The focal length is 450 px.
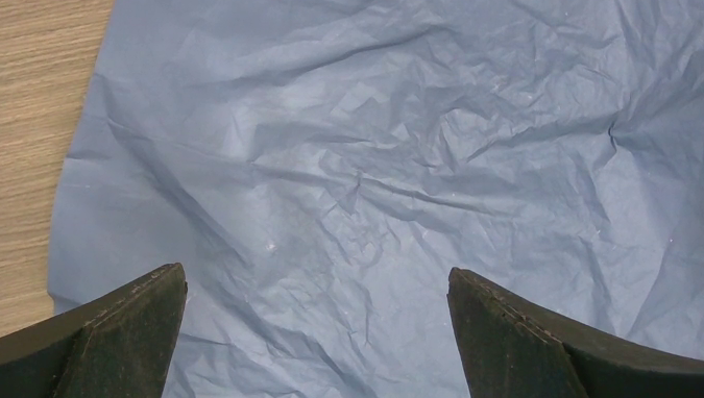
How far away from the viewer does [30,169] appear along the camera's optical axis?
297 millimetres

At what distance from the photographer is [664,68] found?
365 millimetres

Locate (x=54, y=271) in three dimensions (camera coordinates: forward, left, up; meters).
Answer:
(0.283, 0.197, -0.048)

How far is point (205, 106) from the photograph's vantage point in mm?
322

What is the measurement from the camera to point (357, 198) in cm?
34.1

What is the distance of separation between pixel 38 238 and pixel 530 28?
390 mm

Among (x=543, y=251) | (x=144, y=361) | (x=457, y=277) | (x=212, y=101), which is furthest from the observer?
(x=543, y=251)

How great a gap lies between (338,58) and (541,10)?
0.517ft

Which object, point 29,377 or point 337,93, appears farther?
point 337,93

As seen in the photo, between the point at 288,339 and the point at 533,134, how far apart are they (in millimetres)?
245

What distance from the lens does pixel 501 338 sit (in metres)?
0.11

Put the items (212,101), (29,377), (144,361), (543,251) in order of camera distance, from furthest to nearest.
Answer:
(543,251) > (212,101) > (144,361) > (29,377)

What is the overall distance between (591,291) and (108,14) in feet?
1.41

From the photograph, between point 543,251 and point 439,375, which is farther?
point 543,251

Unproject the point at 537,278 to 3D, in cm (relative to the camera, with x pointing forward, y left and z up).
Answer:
(36.9, -14.9, -6.5)

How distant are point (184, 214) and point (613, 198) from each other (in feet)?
1.12

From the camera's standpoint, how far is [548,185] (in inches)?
14.66

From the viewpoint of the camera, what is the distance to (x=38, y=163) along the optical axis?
0.30m

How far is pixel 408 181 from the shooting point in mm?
349

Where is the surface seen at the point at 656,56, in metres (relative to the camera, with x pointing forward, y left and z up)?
(0.361, -0.231, 0.108)

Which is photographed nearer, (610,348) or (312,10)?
(610,348)

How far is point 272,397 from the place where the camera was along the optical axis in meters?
0.31

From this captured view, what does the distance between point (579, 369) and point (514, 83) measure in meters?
0.32
